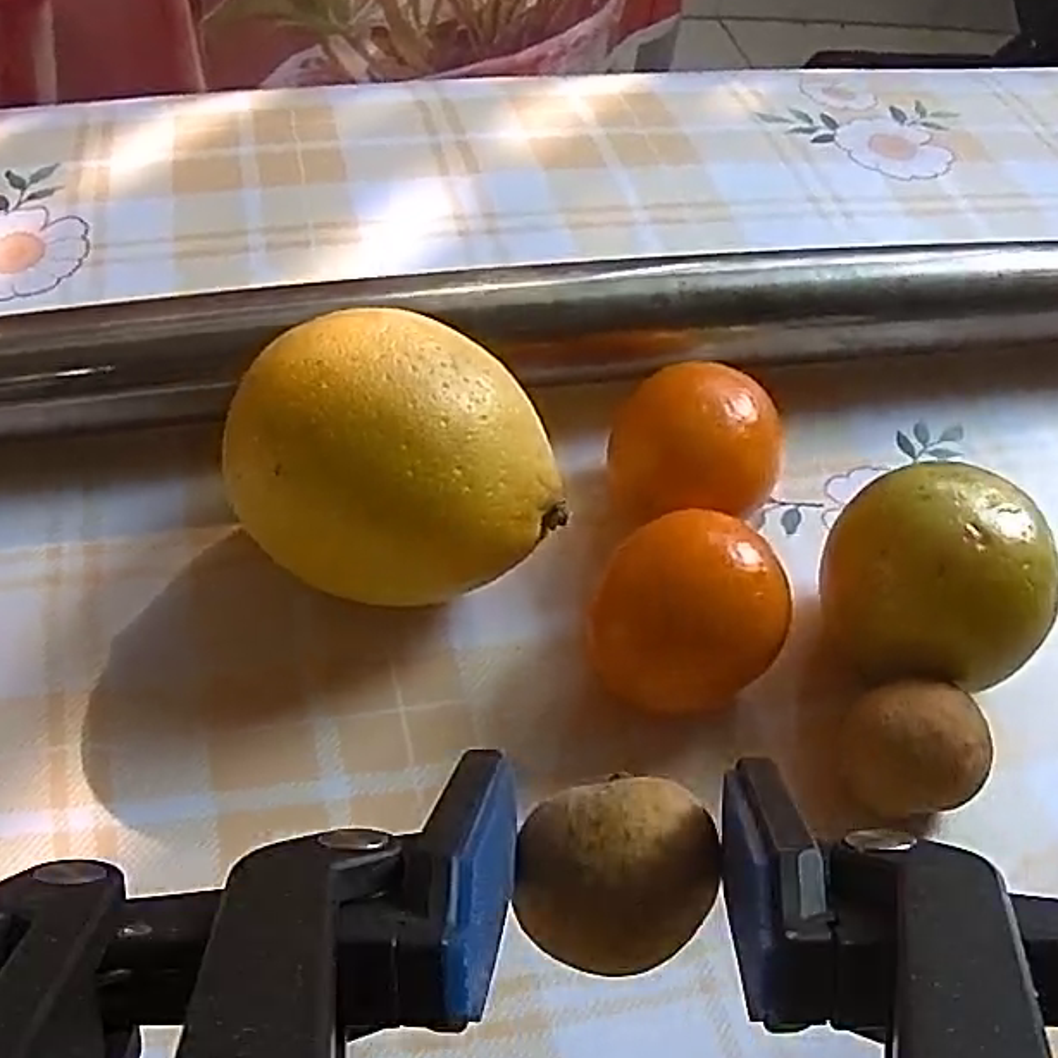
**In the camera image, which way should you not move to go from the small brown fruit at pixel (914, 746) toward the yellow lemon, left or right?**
right

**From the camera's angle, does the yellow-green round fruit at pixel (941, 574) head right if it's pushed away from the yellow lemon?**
yes

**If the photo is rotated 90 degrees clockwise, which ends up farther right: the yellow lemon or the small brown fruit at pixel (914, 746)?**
the yellow lemon

